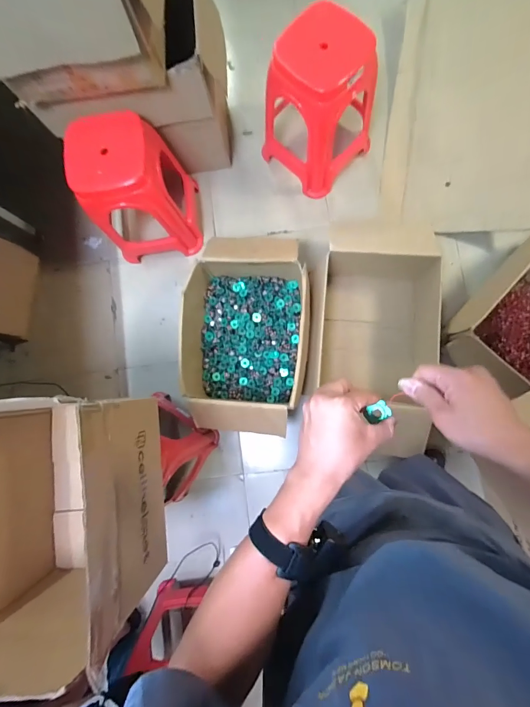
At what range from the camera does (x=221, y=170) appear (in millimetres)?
1490

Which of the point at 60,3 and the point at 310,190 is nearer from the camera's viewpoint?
the point at 60,3

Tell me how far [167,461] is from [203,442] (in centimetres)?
28.1

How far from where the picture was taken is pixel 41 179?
4.979 ft

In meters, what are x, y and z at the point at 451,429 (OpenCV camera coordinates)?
(0.185, 0.075, 0.334)

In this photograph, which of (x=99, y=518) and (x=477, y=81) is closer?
(x=99, y=518)

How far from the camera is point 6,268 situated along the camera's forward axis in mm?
1403

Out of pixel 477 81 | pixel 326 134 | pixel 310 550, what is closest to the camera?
pixel 310 550

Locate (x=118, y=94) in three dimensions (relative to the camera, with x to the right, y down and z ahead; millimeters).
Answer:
(-457, -811, 1054)

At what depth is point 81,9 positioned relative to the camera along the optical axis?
79.3 centimetres

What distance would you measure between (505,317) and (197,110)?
51.36 inches

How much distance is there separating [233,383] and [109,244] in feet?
2.922

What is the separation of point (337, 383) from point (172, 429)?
114.1 centimetres

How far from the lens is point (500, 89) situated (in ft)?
4.108

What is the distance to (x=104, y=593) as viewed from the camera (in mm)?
643

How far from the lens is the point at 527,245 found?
1173mm

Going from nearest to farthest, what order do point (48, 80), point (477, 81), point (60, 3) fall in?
1. point (60, 3)
2. point (48, 80)
3. point (477, 81)

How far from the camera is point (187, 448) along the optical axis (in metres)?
1.149

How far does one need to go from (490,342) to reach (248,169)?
1.229 metres

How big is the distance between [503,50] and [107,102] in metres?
1.426

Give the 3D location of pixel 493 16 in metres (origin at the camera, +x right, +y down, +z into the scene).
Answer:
(0.843, -1.246, 1.246)

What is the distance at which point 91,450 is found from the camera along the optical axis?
2.026 ft

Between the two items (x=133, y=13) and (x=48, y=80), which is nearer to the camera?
(x=133, y=13)
